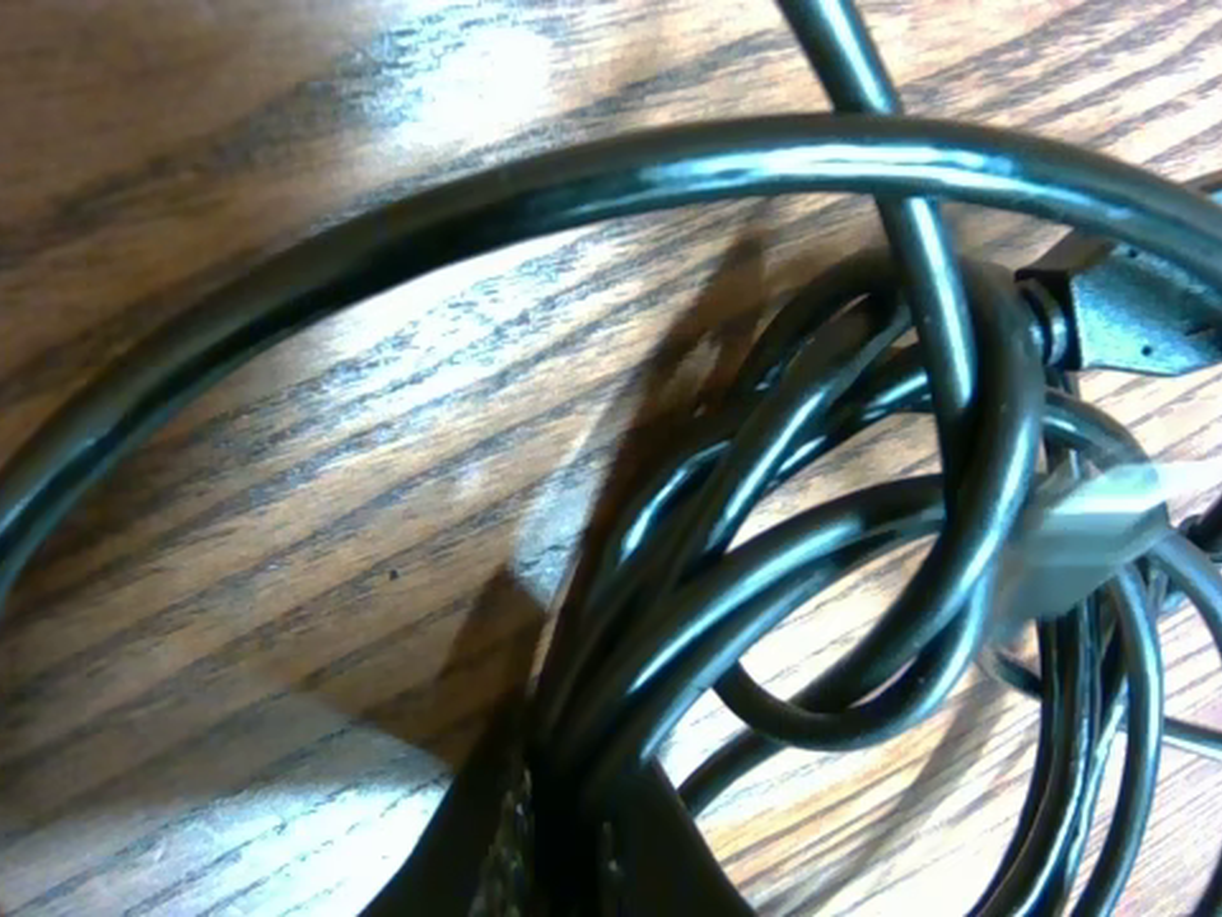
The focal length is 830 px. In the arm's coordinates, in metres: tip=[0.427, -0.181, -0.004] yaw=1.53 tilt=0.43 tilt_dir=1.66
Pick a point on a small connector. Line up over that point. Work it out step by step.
Small connector: at (1144, 314)
Spot straight below the gripper: (555, 730)
Offset right in the image ≈ 0.046 m
Offset up in the image ≈ 0.052 m
Image right, in the arm's axes = (cos(yaw), sin(yaw)) = (cos(1.53), sin(1.53)) = (0.041, 0.999)
Image up, in the arm's axes = (-sin(yaw), cos(yaw)) = (-0.999, 0.041)
Move = offset right × image right + offset up × image up = 0.046 × (0.041, 0.999) + 0.052 × (-0.999, 0.041) = (-0.050, 0.048) m
Target = tip + move = (0.427, -0.181) + (-0.050, 0.048) = (0.377, -0.133) m
Length of the move = √((-0.050)² + 0.048²) = 0.069 m
Lined up to begin with (within 0.02 m)? 0.069 ≥ 0.02, so no
